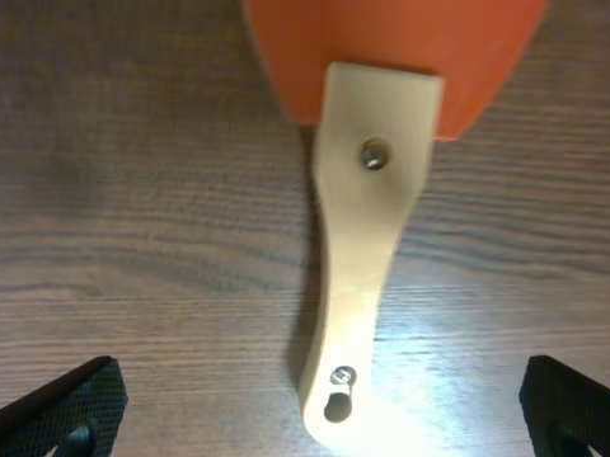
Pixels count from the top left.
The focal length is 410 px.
Question: is the orange paddle located at 389,69 more right than the gripper fingers
(yes/no)
Answer: yes

Question: Do you know how far the fingertips are from the wooden handle located at 380,102 in m?
Answer: 0.079 m

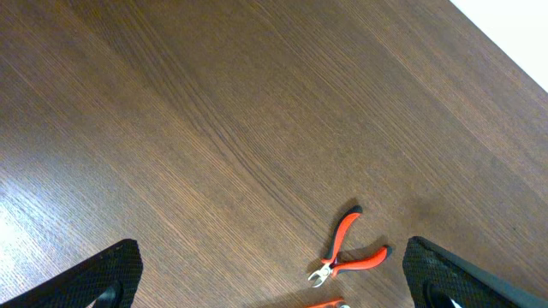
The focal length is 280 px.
Question: is the pliers located at 334,268 more right than the gripper fingers
(yes/no)
Answer: yes

